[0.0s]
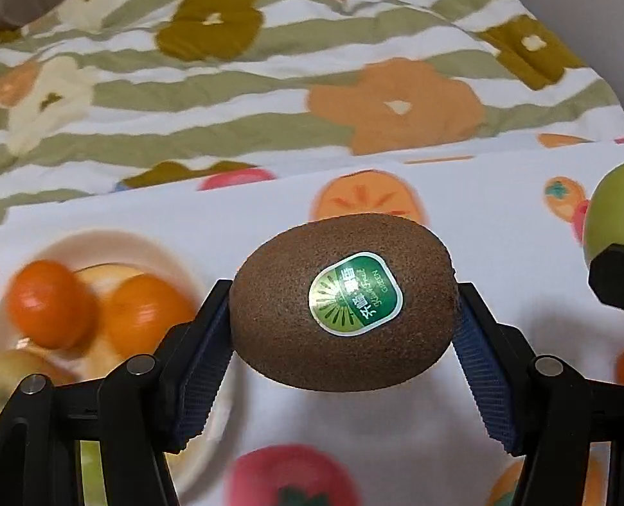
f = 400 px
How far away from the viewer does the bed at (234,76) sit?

654 mm

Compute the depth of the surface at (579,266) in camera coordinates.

249 mm

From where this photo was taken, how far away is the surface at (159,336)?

202 mm

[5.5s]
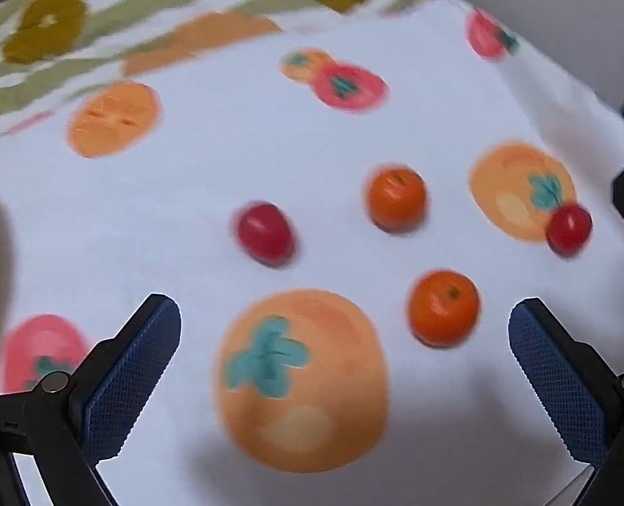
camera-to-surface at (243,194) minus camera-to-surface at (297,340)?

42 mm

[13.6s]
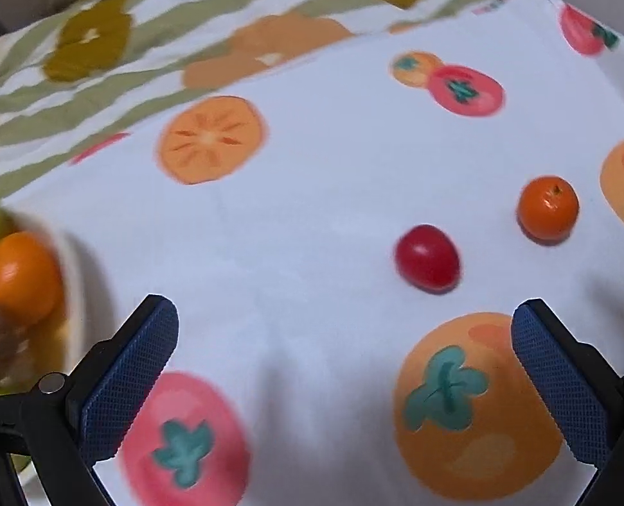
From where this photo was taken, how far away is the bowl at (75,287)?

189 mm

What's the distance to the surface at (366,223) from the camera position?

224 mm

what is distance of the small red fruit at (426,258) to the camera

187 mm

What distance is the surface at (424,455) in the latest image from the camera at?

163 mm

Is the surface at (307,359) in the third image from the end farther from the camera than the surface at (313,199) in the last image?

nope

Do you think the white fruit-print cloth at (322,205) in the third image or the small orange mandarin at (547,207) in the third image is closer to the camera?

the small orange mandarin

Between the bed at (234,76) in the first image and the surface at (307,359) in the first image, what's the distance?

670 mm

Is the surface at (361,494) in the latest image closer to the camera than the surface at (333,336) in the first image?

nope

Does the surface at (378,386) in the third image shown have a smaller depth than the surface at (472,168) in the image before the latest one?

yep

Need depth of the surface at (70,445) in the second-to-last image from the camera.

56 mm

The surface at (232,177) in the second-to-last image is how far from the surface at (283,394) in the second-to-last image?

140 mm

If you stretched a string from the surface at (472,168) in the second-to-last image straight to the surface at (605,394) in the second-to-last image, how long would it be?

220 mm

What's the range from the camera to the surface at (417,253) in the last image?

188 mm

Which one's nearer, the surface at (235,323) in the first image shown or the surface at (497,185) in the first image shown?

the surface at (235,323) in the first image shown

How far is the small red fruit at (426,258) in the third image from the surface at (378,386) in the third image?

67 mm

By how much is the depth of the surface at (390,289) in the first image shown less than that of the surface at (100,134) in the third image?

474 mm

